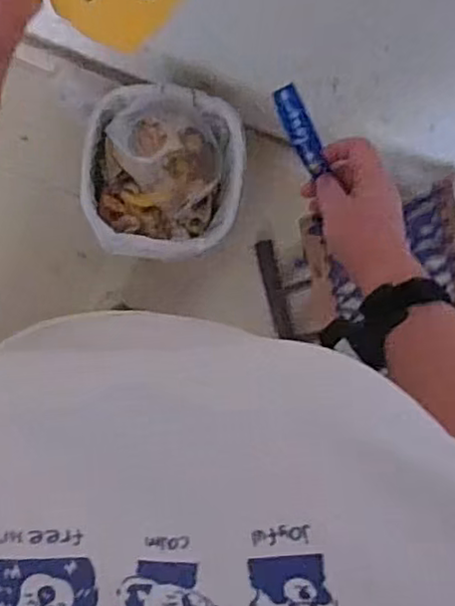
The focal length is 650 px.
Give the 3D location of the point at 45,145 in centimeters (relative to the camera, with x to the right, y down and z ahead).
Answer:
(-34.6, -29.7, 124.4)

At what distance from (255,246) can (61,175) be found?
40.4 centimetres

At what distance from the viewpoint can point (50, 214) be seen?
127.0 centimetres

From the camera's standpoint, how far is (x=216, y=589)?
193mm

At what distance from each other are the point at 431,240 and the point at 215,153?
38.1cm

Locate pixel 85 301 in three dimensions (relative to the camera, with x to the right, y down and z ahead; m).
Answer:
(-0.287, -0.004, 1.297)

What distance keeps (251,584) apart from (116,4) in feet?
0.875

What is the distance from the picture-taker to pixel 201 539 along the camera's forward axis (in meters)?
0.207

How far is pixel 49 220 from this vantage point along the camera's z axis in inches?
50.03

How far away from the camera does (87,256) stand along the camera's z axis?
1297 millimetres

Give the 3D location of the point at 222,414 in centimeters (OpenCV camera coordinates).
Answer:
(-0.2, 4.5, 25.6)

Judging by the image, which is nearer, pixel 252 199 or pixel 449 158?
pixel 449 158

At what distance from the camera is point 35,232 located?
4.155 ft

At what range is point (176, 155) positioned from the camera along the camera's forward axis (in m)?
1.113

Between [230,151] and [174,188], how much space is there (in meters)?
0.112

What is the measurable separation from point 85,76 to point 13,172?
22.1 cm

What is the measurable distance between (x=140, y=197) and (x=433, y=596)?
38.49 inches

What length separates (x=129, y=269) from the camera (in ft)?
4.108

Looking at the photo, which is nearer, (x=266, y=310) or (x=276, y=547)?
(x=276, y=547)

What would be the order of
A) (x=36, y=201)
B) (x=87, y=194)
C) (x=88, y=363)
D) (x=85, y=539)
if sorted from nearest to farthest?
1. (x=85, y=539)
2. (x=88, y=363)
3. (x=87, y=194)
4. (x=36, y=201)

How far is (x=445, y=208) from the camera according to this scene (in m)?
1.087

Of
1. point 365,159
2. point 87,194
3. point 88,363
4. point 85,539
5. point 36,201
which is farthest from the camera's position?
point 36,201

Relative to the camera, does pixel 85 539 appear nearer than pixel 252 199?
Yes
